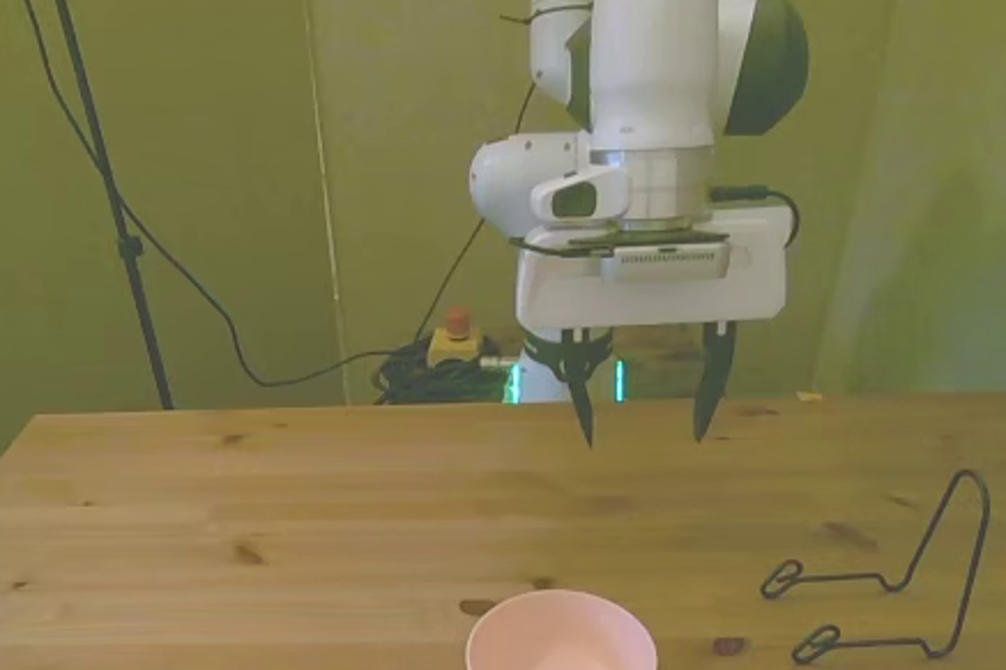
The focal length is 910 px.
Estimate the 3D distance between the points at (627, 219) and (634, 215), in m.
0.006
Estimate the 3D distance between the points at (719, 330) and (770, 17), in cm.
22.6
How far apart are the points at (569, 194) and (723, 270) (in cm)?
12.8
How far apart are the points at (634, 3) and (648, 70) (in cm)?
4.1
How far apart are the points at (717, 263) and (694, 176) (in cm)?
7.2
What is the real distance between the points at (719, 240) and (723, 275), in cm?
2.5
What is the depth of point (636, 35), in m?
0.588
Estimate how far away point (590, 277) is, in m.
0.668
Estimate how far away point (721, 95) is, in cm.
67.5
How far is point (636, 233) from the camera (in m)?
0.647
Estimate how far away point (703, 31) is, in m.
0.587
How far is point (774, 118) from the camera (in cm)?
68.9
